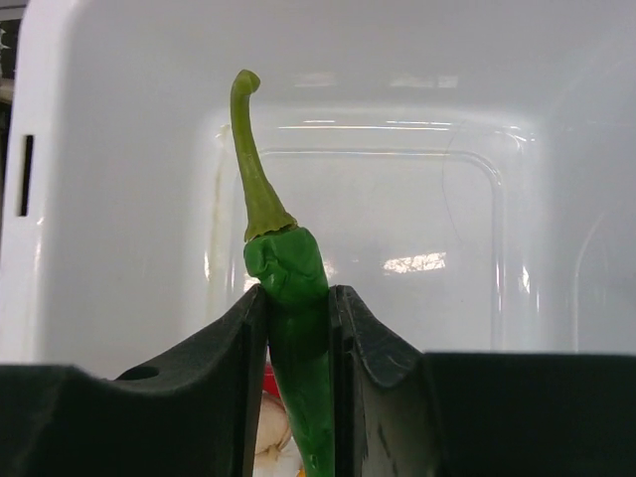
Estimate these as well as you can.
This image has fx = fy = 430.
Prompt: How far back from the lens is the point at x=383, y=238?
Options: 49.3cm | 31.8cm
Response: 31.8cm

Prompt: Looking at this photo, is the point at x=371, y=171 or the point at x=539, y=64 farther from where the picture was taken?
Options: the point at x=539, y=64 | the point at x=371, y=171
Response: the point at x=371, y=171

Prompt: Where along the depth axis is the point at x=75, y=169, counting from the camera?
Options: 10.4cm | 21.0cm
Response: 21.0cm

